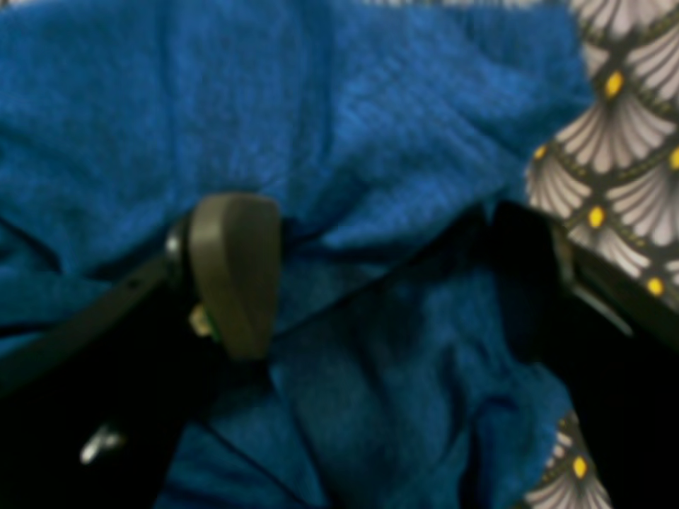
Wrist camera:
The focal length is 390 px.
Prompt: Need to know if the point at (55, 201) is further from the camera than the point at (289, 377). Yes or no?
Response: yes

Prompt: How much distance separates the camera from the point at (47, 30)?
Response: 13 cm

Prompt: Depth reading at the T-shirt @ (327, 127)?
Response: 10 cm

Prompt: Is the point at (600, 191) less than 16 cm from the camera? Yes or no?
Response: yes

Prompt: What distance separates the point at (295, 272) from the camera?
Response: 10 cm

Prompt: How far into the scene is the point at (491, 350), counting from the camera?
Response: 10 cm

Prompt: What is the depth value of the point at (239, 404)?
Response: 10 cm

